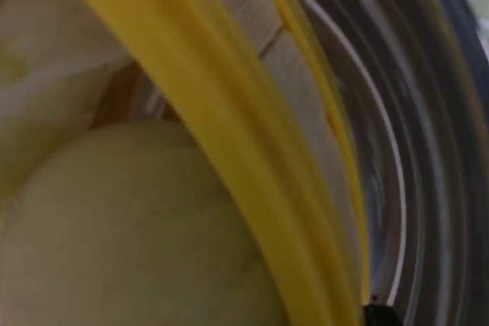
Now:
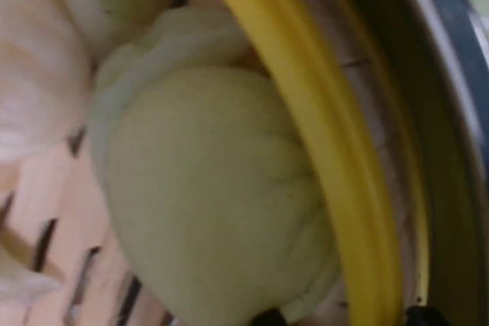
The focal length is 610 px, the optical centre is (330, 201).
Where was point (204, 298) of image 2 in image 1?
moved
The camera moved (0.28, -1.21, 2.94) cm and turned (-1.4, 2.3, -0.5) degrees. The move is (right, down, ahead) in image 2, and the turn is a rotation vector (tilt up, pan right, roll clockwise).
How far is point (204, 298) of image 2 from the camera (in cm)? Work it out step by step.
In image 1: it moved, so can't triangulate
Estimated depth ≈ 12.3 cm
